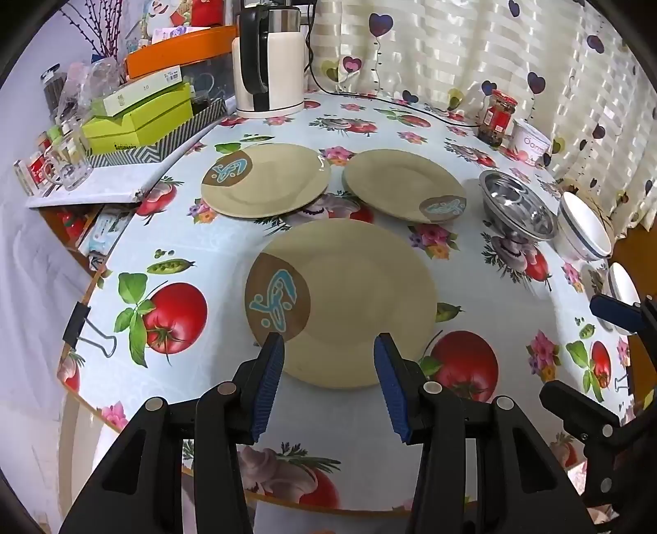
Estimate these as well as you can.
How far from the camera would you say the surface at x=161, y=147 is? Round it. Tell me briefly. The surface at x=161, y=147 sits 31cm from the camera.
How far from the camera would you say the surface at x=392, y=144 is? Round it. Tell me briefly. The surface at x=392, y=144 sits 36cm from the camera.
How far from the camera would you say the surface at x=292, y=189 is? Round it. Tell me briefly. The surface at x=292, y=189 sits 27cm from the camera.
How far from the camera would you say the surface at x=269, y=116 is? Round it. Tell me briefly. The surface at x=269, y=116 sits 41cm from the camera.
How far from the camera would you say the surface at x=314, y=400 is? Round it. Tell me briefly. The surface at x=314, y=400 sits 16cm from the camera.
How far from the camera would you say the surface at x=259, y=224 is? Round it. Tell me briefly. The surface at x=259, y=224 sits 24cm from the camera.
